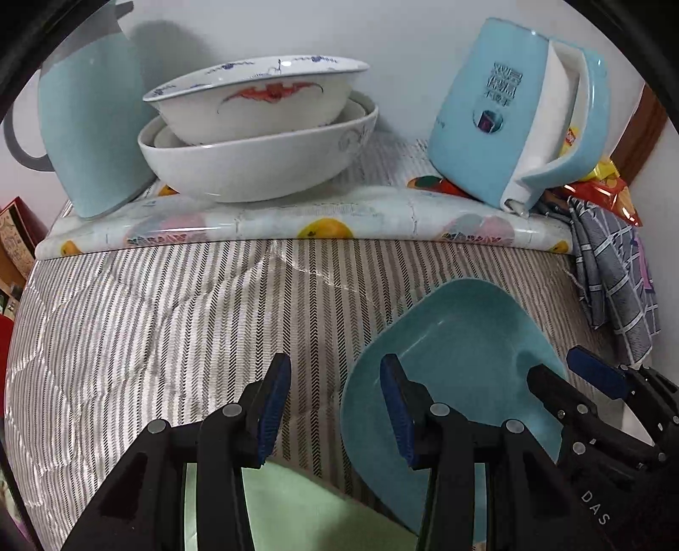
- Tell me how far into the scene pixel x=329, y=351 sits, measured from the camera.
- approx. 0.149 m
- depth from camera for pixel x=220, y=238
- approx. 0.169 m
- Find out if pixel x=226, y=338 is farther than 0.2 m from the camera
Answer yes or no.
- no
